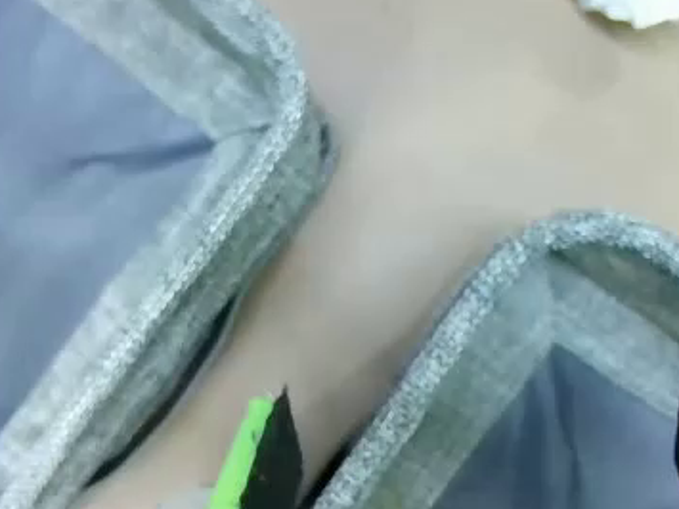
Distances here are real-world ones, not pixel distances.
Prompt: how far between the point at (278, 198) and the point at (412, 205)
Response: The distance is about 6.8 cm.

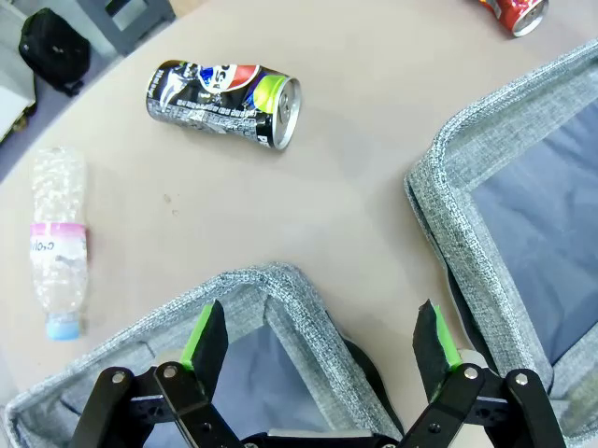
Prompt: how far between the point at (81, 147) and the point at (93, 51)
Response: The distance is about 164.6 cm.

